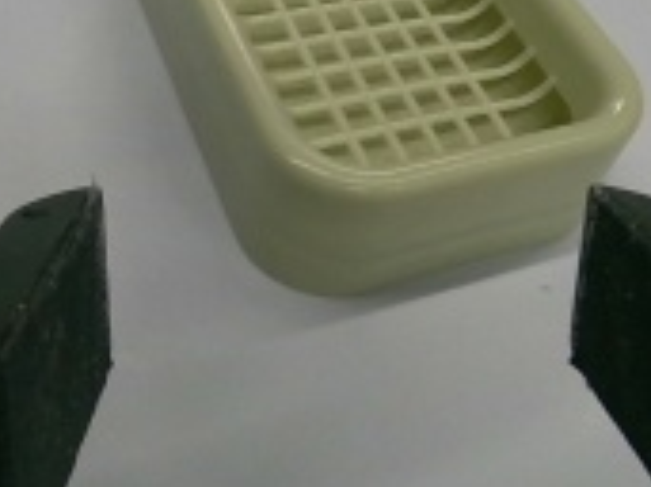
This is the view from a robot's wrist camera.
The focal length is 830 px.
Which sits in front relative to the camera, the surface at (x=531, y=1) or the surface at (x=473, y=169)?
The surface at (x=473, y=169).
Determine whether the surface at (x=272, y=260) is located at a distance greater than 0.26 metres from the camera.
No.
Of the surface at (x=272, y=485) and the surface at (x=371, y=1), which sits deeper in the scene?
The surface at (x=371, y=1).
Quick check: how far is the surface at (x=485, y=431) from the surface at (x=473, y=169) in metres?
0.050 metres.
How far off is the surface at (x=485, y=431) from whoever took this picture in metres?
0.161 metres.
what depth is the surface at (x=119, y=317) at
I need it in metres.
0.160 metres.
Please estimate how far the surface at (x=272, y=485) lies from the surface at (x=371, y=1). I need it in metres.
0.116 metres.
Q: distance between the surface at (x=531, y=1) and the surface at (x=272, y=260) in metres?
0.087 metres.
